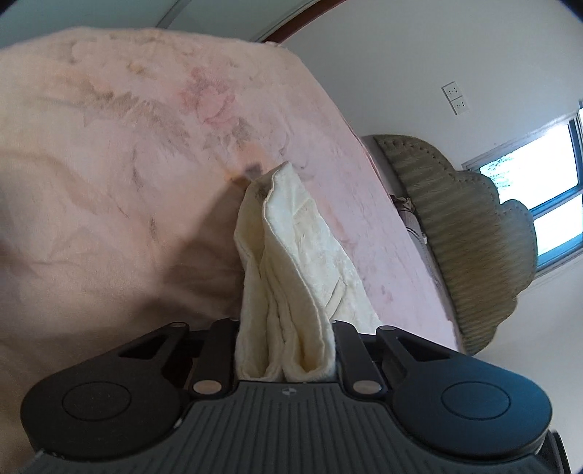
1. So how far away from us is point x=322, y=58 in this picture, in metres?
around 1.239 metres
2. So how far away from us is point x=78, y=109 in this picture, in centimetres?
around 10.0 centimetres
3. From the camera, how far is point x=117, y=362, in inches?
around 2.5 inches
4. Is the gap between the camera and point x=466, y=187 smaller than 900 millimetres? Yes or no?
no
